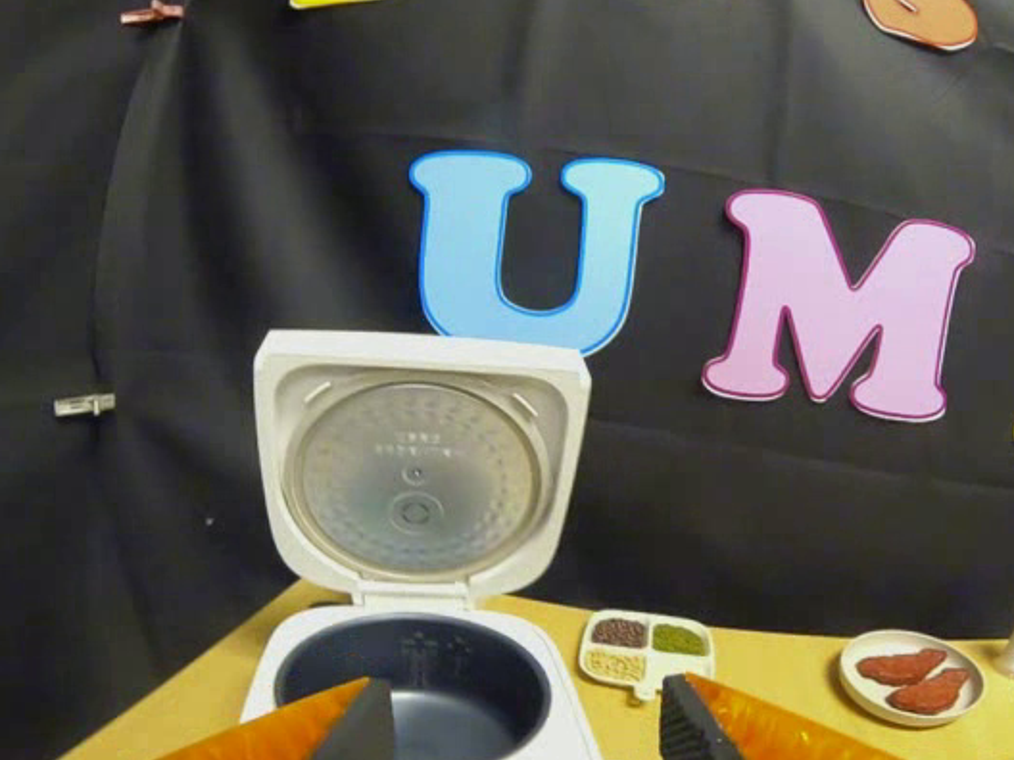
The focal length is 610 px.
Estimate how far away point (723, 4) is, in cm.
62.4
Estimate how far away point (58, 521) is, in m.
0.75
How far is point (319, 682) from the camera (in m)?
0.42
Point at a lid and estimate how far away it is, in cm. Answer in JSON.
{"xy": [417, 427], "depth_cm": 42.5}
